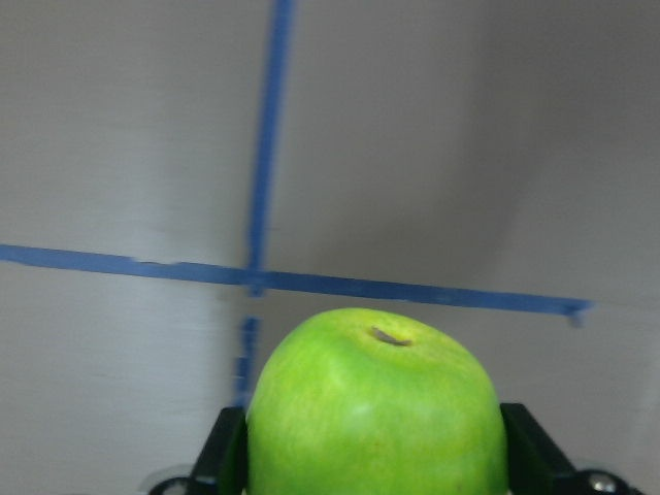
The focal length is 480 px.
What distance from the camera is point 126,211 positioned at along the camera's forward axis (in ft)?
0.819

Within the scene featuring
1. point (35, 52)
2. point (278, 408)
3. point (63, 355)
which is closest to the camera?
point (278, 408)

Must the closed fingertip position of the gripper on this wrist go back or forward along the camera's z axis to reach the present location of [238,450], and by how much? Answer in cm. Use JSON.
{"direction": "back", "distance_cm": 1.8}

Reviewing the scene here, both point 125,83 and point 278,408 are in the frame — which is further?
point 125,83

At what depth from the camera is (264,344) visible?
26.8 cm

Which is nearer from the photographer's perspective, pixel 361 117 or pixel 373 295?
pixel 361 117

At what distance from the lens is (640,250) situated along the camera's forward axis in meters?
0.260

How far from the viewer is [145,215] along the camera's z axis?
0.821 ft

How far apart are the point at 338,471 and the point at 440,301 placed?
15.2 centimetres

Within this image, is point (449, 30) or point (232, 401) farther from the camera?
point (232, 401)

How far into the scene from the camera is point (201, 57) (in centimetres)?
23.4

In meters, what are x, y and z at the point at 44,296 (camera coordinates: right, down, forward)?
(-0.156, 0.026, 0.259)

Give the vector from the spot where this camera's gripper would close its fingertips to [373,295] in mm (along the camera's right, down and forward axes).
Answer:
(10, -32, 102)

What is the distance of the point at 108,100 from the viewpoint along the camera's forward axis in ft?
0.778

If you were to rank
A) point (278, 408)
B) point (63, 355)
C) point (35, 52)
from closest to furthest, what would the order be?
1. point (278, 408)
2. point (35, 52)
3. point (63, 355)

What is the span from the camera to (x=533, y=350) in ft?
0.891

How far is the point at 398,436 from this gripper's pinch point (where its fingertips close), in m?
0.033

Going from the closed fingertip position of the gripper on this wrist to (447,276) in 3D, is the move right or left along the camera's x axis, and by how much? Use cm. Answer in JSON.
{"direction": "right", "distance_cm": 5.0}

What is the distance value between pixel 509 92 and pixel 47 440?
32.1cm

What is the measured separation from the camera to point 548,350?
0.892ft

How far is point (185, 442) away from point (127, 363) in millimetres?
58

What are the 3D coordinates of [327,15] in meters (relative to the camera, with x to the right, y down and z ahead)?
(-0.003, -0.113, 0.231)

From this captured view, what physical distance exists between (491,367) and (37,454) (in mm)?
270

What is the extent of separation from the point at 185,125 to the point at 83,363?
0.145m

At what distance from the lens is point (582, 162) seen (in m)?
0.249

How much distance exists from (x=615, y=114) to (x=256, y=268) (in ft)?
0.663

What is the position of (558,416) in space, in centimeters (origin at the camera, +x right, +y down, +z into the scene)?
(13.3, 9.8, 28.2)
